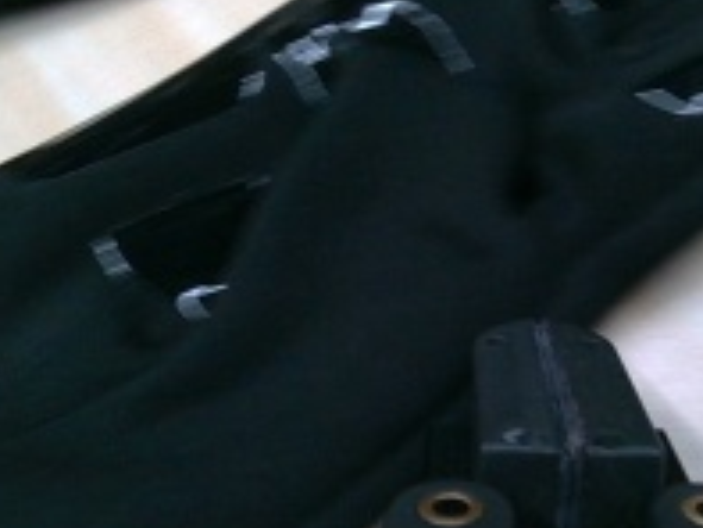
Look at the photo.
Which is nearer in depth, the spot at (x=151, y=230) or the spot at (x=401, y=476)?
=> the spot at (x=401, y=476)
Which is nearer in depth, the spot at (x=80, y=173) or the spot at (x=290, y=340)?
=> the spot at (x=290, y=340)
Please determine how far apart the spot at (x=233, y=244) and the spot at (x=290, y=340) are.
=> 20mm
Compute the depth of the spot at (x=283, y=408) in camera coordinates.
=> 106mm
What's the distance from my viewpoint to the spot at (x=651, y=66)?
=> 122mm
